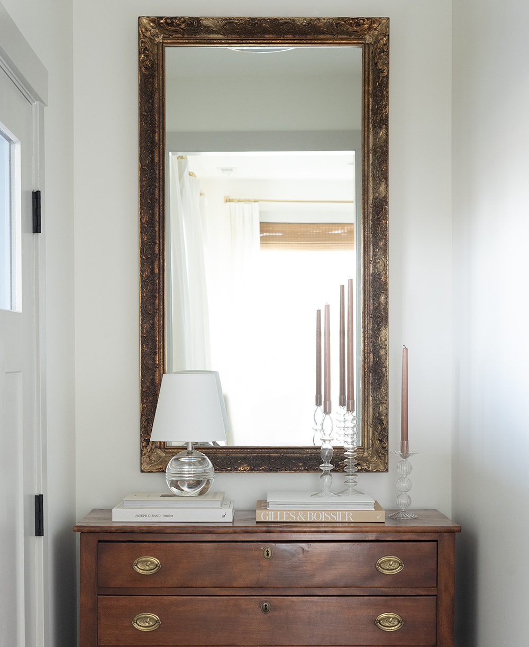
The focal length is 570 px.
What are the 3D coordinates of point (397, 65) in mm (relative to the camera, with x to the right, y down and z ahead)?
(472, -917, 2039)

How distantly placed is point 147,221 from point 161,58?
1.88ft

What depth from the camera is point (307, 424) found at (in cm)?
199

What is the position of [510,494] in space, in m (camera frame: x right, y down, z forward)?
(0.66, 0.46, 1.54)

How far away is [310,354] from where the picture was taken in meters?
2.00

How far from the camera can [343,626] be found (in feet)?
5.49

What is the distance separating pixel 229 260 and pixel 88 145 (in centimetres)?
64

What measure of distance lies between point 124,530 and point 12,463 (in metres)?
0.40

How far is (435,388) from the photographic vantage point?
2023 millimetres

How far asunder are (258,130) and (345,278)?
60cm

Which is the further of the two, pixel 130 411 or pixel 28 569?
pixel 130 411

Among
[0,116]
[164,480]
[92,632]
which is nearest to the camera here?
[0,116]

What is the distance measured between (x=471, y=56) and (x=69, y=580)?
85.4 inches

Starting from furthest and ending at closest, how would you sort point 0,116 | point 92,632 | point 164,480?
point 164,480, point 92,632, point 0,116

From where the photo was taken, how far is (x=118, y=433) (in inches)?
79.0

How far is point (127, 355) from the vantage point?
2.02m

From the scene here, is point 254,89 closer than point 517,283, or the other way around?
point 517,283

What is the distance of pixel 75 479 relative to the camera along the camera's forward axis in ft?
6.55

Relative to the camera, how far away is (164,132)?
79.0 inches

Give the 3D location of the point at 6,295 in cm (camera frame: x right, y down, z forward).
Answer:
(-66, -7, 146)

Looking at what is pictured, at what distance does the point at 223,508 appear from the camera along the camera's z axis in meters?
1.74

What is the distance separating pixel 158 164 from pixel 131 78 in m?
0.33

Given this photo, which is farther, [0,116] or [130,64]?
[130,64]
